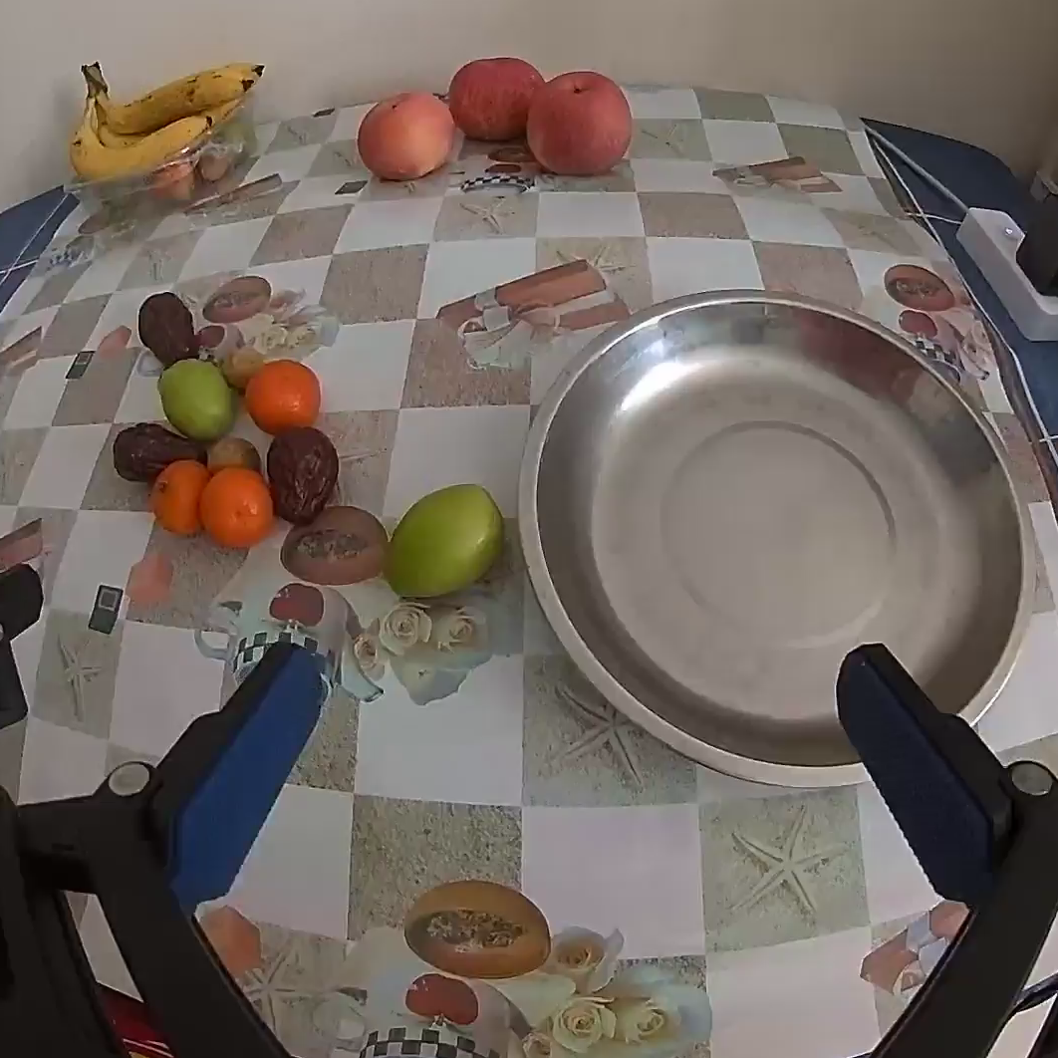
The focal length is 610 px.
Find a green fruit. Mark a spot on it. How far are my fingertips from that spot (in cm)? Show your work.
Where the fingertips would meet: at (579, 642), depth ≈ 12.9 cm
Green fruit: at (447, 537), depth ≈ 23.0 cm
Ahead = object depth - fingertip depth = 23.0 - 12.9 = 10.1 cm
Right of the fingertips ≈ -5.0 cm
Down from the fingertips ≈ -1.2 cm
Distance = sqrt(ahead^2 + right^2 + down^2) = sqrt(10.1^2 + (-5.0)^2 + (-1.2)^2) = 11.3 cm
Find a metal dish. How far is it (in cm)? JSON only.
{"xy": [752, 487], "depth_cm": 27.5}
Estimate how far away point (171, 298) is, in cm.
31.0
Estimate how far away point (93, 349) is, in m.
0.33
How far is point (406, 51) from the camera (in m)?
0.45
